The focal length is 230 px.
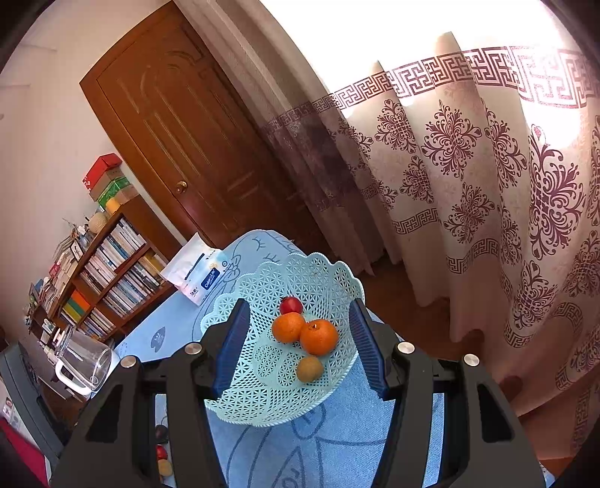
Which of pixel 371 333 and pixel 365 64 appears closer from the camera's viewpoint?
pixel 371 333

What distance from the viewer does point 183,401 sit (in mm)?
51

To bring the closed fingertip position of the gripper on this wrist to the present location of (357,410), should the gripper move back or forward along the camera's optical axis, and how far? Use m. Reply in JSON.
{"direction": "forward", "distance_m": 0.032}

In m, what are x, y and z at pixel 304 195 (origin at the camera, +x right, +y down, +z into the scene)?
(0.034, -0.242, 1.097)

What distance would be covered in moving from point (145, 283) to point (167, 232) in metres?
0.371

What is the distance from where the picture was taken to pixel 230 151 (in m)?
1.197

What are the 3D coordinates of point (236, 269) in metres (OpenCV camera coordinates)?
(-0.127, 0.049, 0.466)

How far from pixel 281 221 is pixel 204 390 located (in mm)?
1387

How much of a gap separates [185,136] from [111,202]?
563 mm

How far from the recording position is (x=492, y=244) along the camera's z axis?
39.3 cm

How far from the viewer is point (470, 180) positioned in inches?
13.14

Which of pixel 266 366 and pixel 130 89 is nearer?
pixel 266 366

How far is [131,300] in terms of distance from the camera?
1272mm

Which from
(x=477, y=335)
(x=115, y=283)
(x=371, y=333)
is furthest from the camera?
(x=115, y=283)

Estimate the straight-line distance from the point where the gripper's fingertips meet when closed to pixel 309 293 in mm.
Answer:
165

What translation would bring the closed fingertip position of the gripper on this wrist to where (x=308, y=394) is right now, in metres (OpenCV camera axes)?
(0.009, 0.107, 0.061)

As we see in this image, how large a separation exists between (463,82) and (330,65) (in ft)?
1.099

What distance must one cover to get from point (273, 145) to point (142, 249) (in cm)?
91.0

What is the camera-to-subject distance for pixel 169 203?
1.244m

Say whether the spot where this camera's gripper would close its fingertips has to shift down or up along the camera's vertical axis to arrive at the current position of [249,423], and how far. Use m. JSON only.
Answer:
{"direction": "down", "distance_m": 0.116}

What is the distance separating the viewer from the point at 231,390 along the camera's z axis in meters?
0.216

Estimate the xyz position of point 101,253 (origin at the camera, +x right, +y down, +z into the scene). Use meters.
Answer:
(-1.265, 0.046, 1.086)

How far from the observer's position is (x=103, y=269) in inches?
44.57

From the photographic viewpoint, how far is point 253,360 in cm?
26.6

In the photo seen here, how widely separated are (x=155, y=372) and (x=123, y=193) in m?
1.387

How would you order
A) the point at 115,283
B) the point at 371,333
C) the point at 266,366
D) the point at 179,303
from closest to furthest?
the point at 371,333 < the point at 266,366 < the point at 179,303 < the point at 115,283

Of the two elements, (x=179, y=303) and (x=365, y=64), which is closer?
(x=365, y=64)
